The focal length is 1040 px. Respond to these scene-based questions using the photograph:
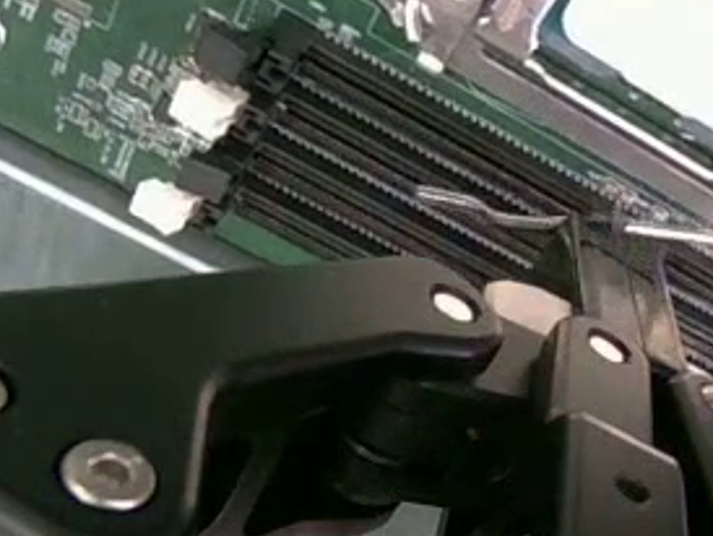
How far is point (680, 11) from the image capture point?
0.485 feet

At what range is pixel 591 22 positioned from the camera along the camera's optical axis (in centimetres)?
15.2

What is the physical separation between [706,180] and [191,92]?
0.08 m

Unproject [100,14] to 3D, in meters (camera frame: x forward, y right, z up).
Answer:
(0.180, -0.041, 0.041)

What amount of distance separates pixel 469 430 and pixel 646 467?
0.02m

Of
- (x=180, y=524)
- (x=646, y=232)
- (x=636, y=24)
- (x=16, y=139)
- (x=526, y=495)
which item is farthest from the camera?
(x=16, y=139)

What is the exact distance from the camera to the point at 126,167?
0.640 ft

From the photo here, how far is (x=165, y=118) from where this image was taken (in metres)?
0.19

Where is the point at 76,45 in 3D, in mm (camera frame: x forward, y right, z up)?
(184, -46, 37)

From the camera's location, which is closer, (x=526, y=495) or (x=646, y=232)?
(x=526, y=495)

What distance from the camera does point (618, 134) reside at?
16.6 cm

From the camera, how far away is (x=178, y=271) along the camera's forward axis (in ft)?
0.64

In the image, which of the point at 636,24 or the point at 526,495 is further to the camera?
the point at 636,24

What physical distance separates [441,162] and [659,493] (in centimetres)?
9.5

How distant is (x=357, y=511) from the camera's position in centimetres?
11.6

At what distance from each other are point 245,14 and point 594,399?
0.314 feet

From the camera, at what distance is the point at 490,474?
114 millimetres

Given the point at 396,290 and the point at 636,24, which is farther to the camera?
the point at 636,24

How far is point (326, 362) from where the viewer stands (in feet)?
0.33

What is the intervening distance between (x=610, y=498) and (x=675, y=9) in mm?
87

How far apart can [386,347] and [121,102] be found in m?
0.10

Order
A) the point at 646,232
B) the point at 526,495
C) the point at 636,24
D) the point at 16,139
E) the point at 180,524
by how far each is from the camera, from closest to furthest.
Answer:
the point at 180,524
the point at 526,495
the point at 636,24
the point at 646,232
the point at 16,139

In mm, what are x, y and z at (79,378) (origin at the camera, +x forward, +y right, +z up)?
(85, -21, -9)
